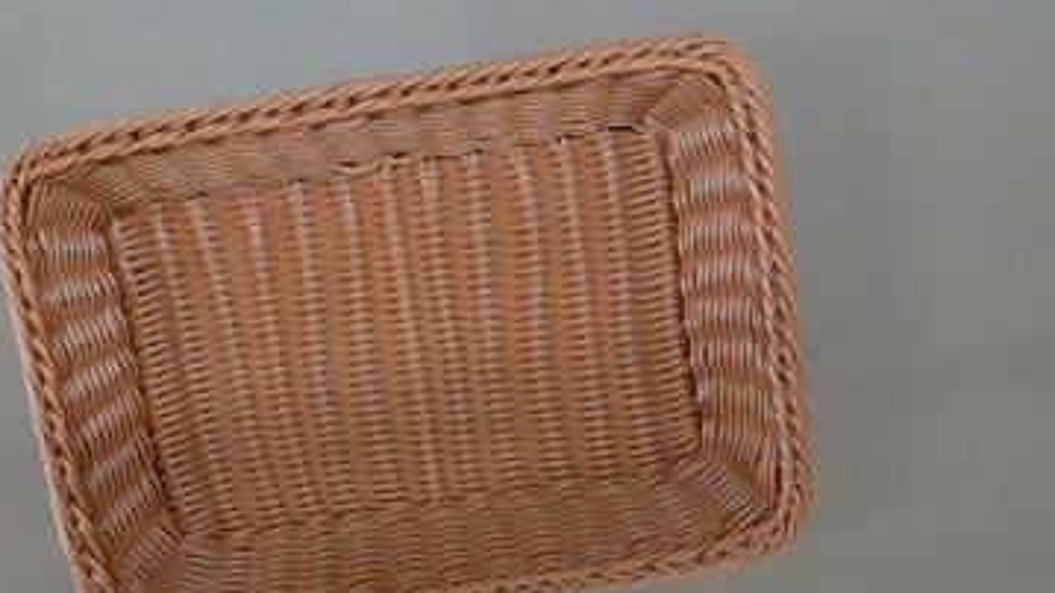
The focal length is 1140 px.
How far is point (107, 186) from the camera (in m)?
0.524
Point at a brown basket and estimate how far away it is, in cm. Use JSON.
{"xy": [771, 292], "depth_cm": 50.3}
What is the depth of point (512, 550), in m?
0.542
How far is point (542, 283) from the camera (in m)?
0.560
